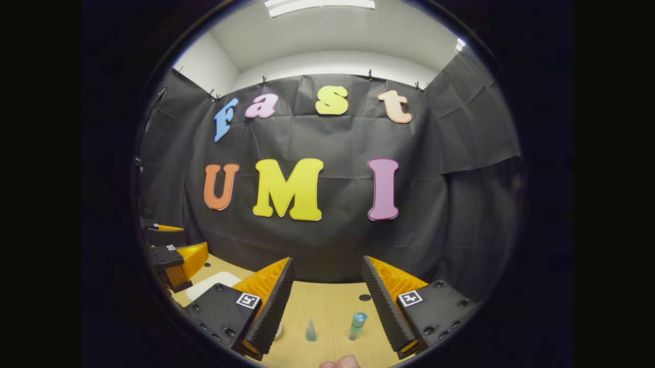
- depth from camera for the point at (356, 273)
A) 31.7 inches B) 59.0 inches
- A)
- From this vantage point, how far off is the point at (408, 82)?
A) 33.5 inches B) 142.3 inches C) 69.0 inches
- A)
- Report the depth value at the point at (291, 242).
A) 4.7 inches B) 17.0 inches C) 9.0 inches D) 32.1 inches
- D)
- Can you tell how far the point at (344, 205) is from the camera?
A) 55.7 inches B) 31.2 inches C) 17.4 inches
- B)
